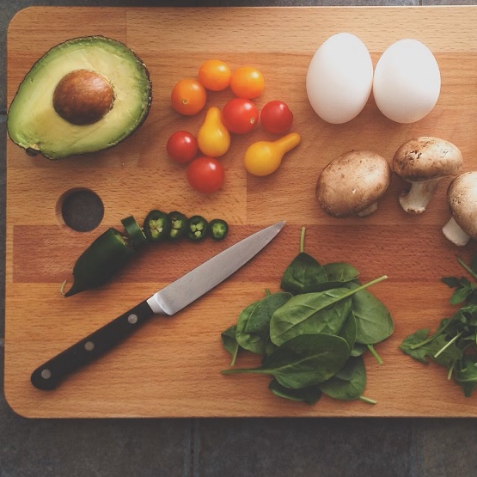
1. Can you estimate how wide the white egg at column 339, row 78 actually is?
about 4.0 centimeters
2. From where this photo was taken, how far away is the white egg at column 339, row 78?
about 46.6 centimeters
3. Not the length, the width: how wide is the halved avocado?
about 6.9 centimeters
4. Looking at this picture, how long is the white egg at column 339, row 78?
about 5.7 centimeters
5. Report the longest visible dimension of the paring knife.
about 19.7 centimeters
